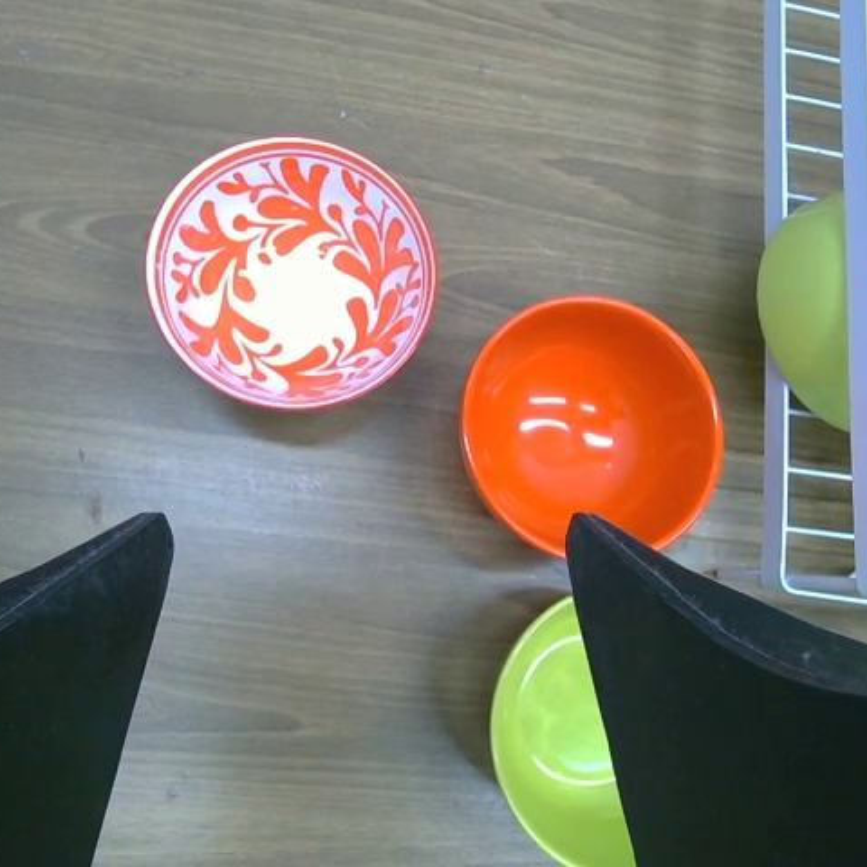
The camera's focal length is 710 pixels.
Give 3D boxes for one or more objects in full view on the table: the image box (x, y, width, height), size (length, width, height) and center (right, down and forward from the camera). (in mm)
1. red and white patterned bowl: [146, 137, 291, 273], [111, 109, 55], [-60, -62, 308] mm

